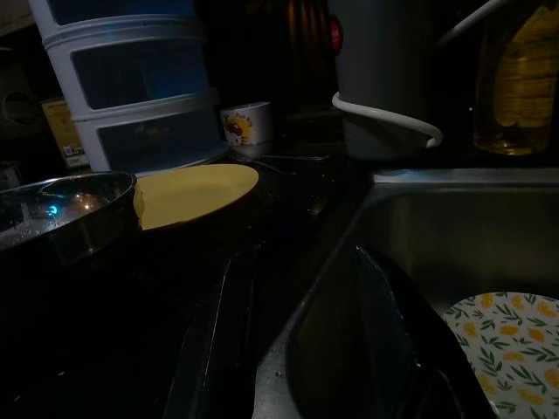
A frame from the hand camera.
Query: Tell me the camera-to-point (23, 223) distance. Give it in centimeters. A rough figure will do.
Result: 26
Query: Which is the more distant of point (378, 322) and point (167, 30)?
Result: point (167, 30)
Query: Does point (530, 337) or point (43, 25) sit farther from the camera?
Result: point (43, 25)
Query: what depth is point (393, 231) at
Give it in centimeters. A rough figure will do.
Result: 41
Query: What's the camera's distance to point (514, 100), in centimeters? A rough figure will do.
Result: 39
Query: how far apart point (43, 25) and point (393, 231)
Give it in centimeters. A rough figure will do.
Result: 51
